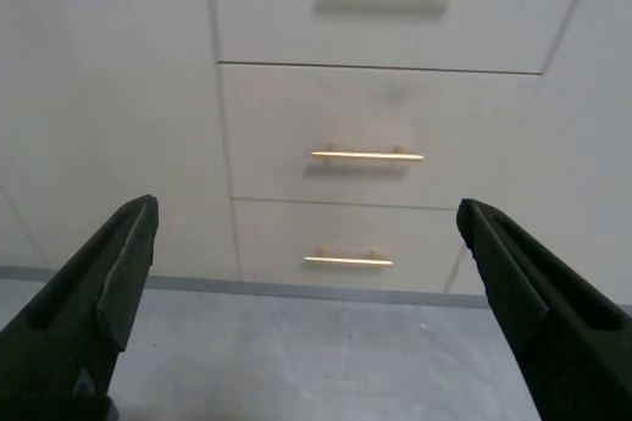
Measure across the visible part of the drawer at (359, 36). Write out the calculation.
True size ≈ 40.6 cm
Opposite edges: (219, 36), (555, 36)
Apparent size = 555 − 219 = 336 px
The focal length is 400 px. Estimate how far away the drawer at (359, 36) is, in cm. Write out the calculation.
Depth = focal length × true size / apparent size = 400 × 40.6 / 336 = 48.3 cm
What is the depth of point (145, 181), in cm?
67.8
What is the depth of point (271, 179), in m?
0.657
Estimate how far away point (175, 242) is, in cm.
78.4
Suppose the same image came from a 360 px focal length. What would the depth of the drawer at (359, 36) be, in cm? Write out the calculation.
Depth = focal length × true size / apparent size = 360 × 40.6 / 336 = 43.5 cm
